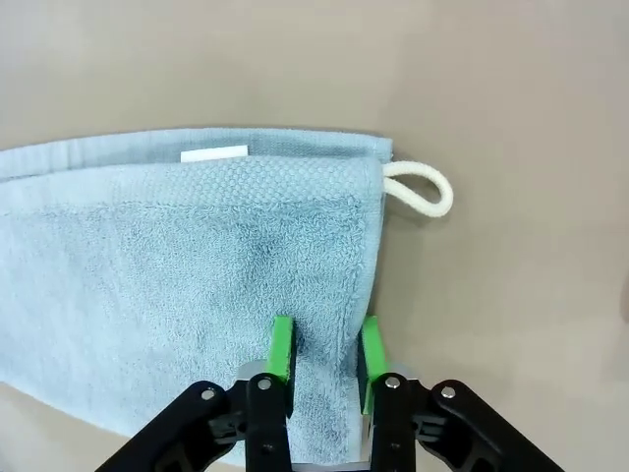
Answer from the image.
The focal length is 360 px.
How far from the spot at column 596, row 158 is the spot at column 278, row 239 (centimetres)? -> 14.4 cm
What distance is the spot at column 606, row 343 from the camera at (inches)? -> 5.5 in
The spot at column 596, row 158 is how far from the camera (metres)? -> 0.121 m
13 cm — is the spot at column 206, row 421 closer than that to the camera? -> Yes
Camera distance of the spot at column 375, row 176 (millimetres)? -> 128 mm
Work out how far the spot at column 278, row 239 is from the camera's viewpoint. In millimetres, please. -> 135 mm
